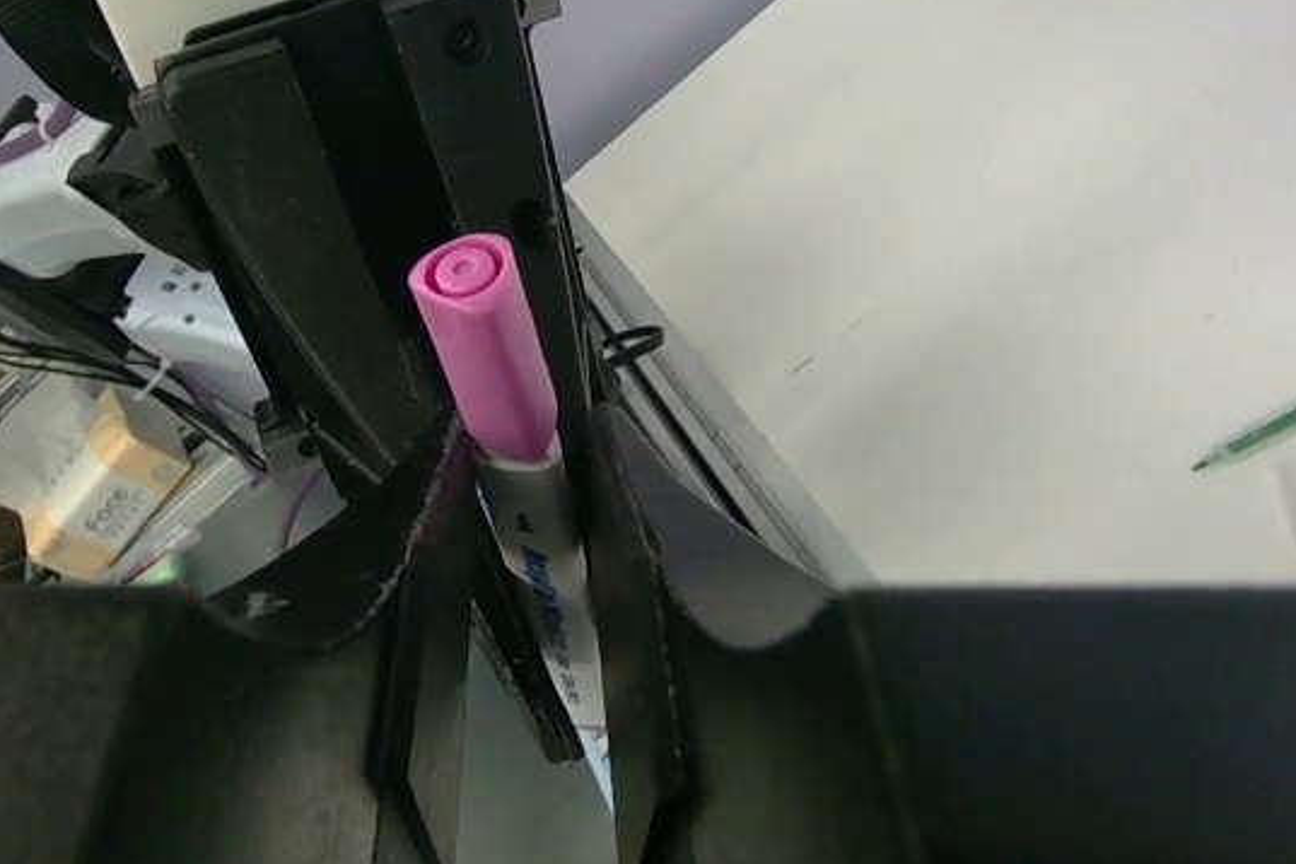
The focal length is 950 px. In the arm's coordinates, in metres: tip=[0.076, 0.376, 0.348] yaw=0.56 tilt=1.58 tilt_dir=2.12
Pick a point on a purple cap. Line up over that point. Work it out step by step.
Purple cap: pixel (466, 283)
Going straight down, the gripper lands at: (1035, 828)
Error right in the picture ≈ 0.018 m (measured in the arm's xy plane; from this camera angle, the point appears left of the landing spot)
Error up in the picture ≈ -0.008 m (measured in the arm's xy plane; from this camera angle, the point appears above the landing spot)
Picture right, in the arm's axes = (cos(yaw), sin(yaw)) = (cos(0.56), sin(0.56)) = (0.847, 0.531)
Picture up, in the arm's axes = (-sin(yaw), cos(yaw)) = (-0.531, 0.847)
Move = error right * picture right + error up * picture up = 0.018 * (0.847, 0.531) + (-0.008) * (-0.531, 0.847) = (0.019, 0.003) m
Goal = tip + move = (0.076, 0.376) + (0.019, 0.003) = (0.095, 0.379) m
Length of the move = sqrt(0.019^2 + 0.003^2) = 0.019 m
Lined up before moving (within 0.02 m)? 0.019 < 0.02, so yes
